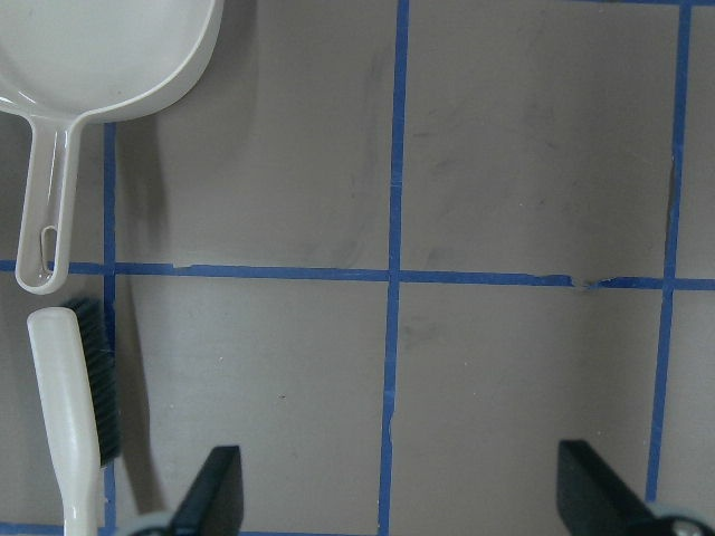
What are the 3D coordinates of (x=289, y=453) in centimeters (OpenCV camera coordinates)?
(-6.6, 16.7, 45.6)

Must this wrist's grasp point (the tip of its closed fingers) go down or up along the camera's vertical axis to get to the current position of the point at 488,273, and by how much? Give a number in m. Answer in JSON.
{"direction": "up", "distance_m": 0.053}

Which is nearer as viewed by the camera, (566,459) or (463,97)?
(566,459)

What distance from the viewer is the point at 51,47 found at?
42.7 centimetres

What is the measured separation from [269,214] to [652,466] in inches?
15.89

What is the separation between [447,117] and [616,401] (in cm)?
28.7

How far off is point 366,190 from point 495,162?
11.1 cm

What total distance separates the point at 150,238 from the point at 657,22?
46.2cm

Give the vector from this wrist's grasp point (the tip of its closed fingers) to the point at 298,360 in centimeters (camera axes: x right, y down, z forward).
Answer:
(-6.8, 2.3, 28.9)

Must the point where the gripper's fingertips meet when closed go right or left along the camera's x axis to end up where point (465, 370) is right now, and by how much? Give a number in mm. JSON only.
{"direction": "right", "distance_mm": 77}

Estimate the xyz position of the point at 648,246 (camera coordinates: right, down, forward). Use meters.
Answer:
(0.243, -0.016, 0.441)

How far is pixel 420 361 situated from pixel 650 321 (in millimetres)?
202

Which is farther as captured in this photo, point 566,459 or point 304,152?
point 304,152

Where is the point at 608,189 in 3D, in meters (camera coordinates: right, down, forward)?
(0.207, -0.064, 0.437)

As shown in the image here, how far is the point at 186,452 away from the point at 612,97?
0.477 meters

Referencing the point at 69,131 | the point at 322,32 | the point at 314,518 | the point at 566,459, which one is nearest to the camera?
the point at 566,459

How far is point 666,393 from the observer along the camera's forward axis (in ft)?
1.482

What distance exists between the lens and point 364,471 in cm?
45.7

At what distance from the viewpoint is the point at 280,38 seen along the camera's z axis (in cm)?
42.7

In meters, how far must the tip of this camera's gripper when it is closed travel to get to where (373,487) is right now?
0.329

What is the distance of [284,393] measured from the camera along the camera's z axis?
0.451 meters

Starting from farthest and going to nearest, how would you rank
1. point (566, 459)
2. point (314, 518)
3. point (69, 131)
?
point (314, 518)
point (69, 131)
point (566, 459)

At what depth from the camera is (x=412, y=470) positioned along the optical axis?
45.7 cm

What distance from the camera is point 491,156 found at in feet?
1.427

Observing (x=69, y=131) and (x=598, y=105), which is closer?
(x=69, y=131)

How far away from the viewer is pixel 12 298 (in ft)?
1.457

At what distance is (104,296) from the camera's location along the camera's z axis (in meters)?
0.444
